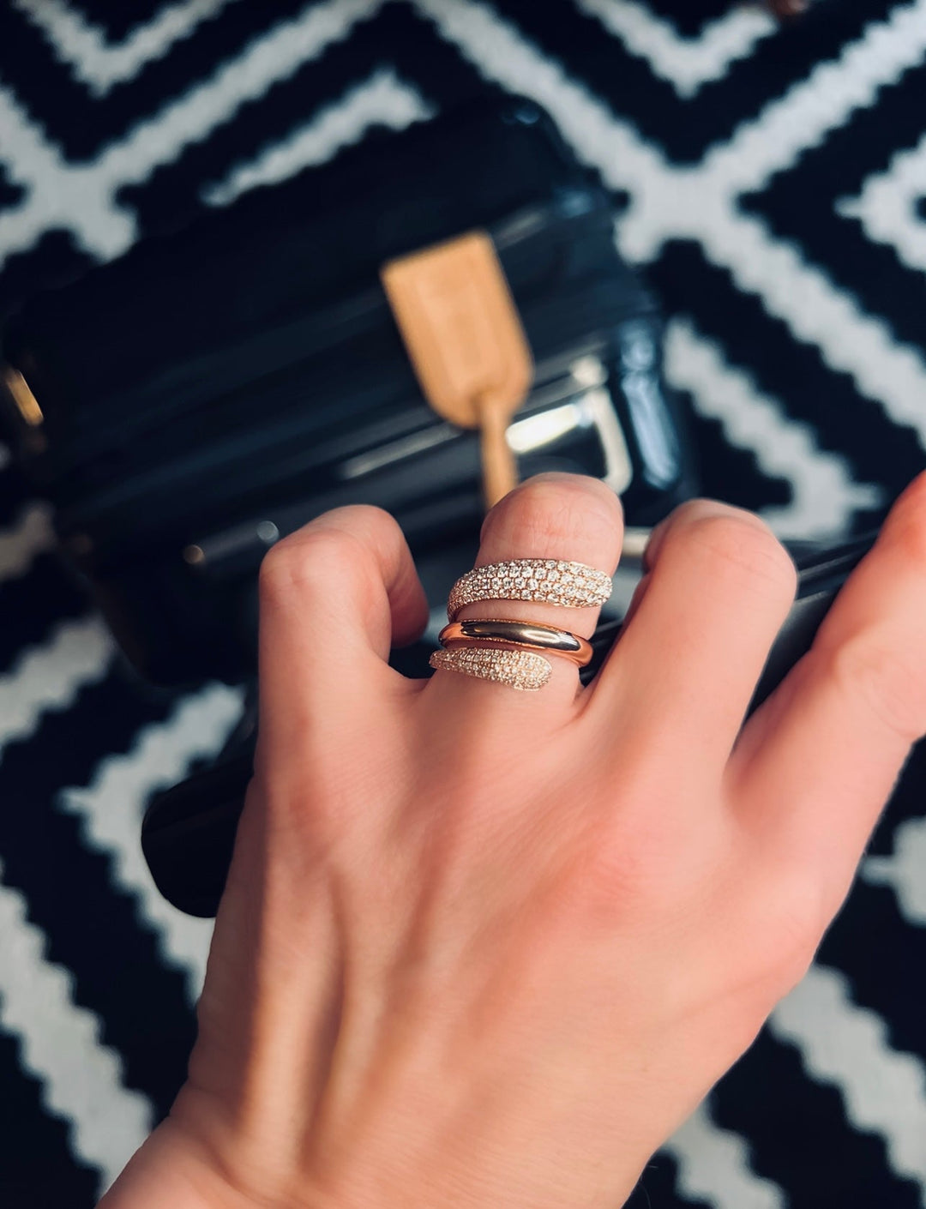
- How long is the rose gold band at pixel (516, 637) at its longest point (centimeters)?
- About 1.9 cm.
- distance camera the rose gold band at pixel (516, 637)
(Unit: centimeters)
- About 17.2 cm.
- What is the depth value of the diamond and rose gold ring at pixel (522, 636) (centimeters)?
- About 17.1 cm.
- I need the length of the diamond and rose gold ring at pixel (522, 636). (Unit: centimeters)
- About 2.5 cm.
